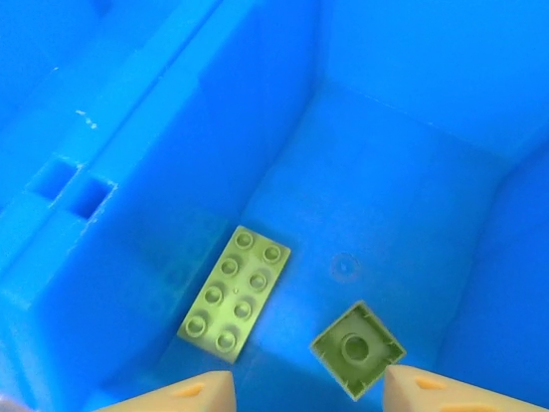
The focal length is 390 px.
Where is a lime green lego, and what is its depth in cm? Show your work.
Pixel: (218, 323)
Edges: (205, 349), (263, 236)
Size in the image = √((263 - 205)² + (349 - 236)²) = 127 px
True size ≈ 6.3 cm
Distance = focal length · true size / size in the image = 390 · 6.3 / 127 = 19.3 cm
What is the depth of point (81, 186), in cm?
10.2
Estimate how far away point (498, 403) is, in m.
0.07
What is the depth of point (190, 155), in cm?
13.2
